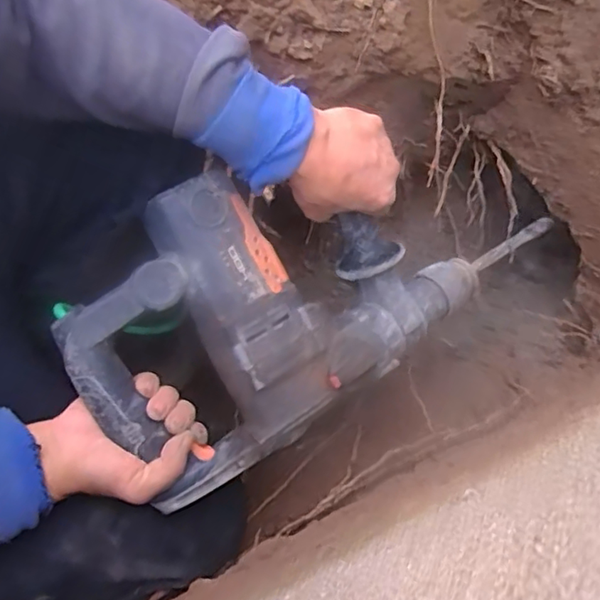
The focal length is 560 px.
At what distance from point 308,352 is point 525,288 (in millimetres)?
455

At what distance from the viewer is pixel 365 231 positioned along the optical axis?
50.1 cm

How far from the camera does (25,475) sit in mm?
394

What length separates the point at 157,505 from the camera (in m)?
0.44

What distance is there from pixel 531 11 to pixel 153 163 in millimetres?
354

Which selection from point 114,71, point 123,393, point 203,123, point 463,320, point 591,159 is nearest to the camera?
point 114,71

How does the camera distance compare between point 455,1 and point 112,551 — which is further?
point 455,1

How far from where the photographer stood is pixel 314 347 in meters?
0.47

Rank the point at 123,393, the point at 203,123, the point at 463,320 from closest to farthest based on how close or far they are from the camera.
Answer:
the point at 203,123
the point at 123,393
the point at 463,320

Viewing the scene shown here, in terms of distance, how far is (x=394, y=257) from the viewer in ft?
1.66

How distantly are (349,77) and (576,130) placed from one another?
217 mm

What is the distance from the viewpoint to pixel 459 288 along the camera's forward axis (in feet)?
1.84

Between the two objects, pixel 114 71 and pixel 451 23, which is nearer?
pixel 114 71

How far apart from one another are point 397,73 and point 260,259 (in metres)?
0.26

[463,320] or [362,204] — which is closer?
[362,204]

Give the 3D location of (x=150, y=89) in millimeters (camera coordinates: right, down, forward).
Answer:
(-98, -139, 365)

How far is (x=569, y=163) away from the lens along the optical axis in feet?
1.75

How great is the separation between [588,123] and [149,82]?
375mm

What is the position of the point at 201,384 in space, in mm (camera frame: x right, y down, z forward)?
(-96, 82, 542)

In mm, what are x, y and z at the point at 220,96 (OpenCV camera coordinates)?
(-54, -140, 381)

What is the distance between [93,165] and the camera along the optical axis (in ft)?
1.39

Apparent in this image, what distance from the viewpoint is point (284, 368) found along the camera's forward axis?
0.46m

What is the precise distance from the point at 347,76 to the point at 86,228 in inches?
11.43
